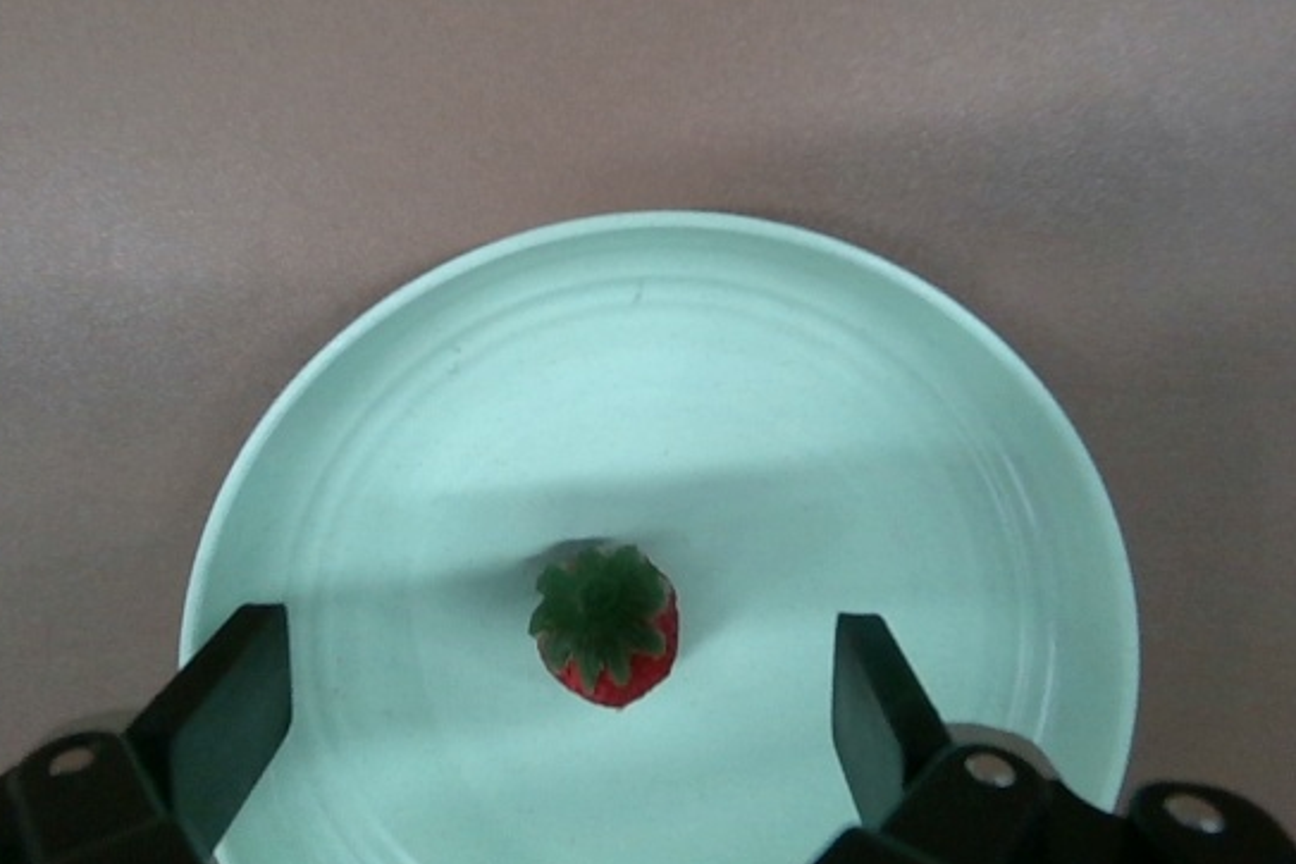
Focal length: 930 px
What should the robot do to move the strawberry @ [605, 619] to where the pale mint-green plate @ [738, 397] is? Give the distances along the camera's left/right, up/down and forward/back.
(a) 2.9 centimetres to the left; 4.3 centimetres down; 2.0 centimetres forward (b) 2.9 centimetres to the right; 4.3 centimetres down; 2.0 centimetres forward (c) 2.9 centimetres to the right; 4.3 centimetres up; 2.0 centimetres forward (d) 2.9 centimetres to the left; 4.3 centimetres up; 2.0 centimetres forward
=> c
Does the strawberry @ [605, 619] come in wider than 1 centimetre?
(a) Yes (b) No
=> a
